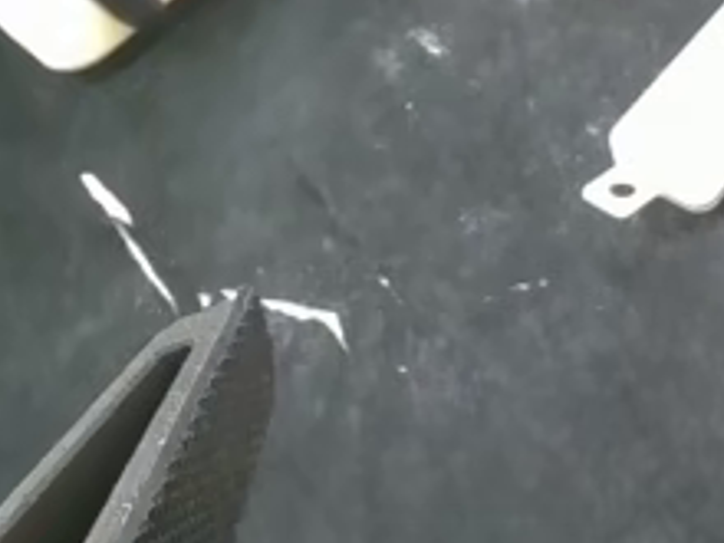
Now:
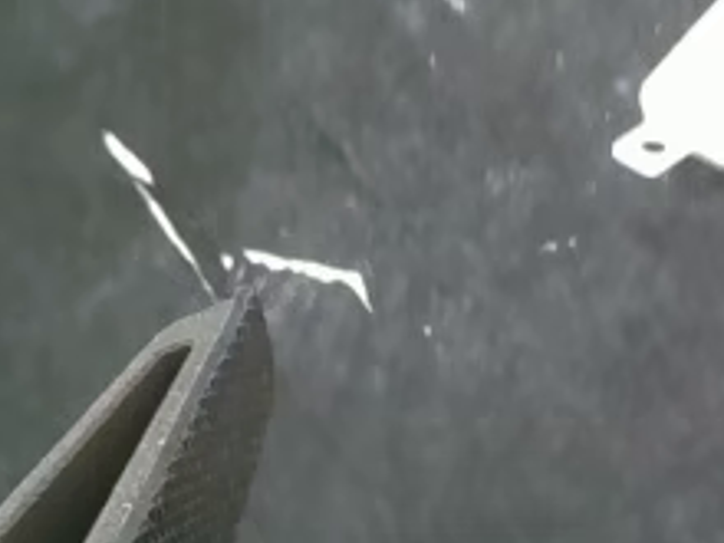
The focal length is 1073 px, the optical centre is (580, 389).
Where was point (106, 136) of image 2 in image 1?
[86, 177]
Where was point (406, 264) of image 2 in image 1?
[382, 304]
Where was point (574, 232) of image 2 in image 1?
[545, 272]
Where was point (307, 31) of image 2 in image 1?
[285, 73]
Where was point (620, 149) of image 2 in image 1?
[590, 191]
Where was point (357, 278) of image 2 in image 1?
[332, 317]
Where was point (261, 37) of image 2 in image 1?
[239, 79]
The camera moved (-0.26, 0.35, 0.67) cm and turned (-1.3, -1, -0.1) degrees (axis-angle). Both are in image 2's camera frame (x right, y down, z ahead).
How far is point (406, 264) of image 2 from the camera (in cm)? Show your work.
In image 1: (382, 304)
Lens distortion: small
Without the rotation = (382, 304) rotated by (1.3, 1, 0.1) degrees = (401, 279)
Disparity in y = 279 - 264 = 15 px
Pixels from centre = 279 - 389 = -110 px
Depth = (focal length * move down - pixels from centre * move ahead) / disparity = (1073 * 0.35 - (-110) * 0.67) / 15 = (375.55 - (-73.7)) / 15 = 449.25 / 15 = 29.9 cm
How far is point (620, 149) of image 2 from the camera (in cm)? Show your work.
In image 1: (590, 191)
Lens distortion: small
Without the rotation = (590, 191) rotated by (1.3, 1, 0.1) degrees = (609, 166)
Disparity in y = 166 - 149 = 17 px
Pixels from centre = 166 - 389 = -223 px
Depth = (focal length * move down - pixels from centre * move ahead) / disparity = (1073 * 0.35 - (-223) * 0.67) / 17 = (375.55 - (-149.41)) / 17 = 524.96 / 17 = 30.9 cm
